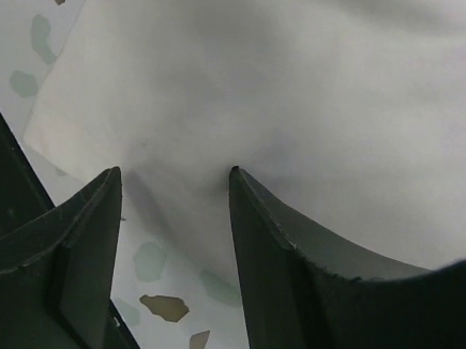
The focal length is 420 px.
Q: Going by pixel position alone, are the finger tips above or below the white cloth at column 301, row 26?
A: In the picture, the finger tips are below the white cloth at column 301, row 26.
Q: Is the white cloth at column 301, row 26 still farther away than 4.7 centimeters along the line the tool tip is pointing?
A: nope
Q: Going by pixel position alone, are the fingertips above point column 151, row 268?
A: Yep.
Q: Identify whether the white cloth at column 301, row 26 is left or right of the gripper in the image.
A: That's right.
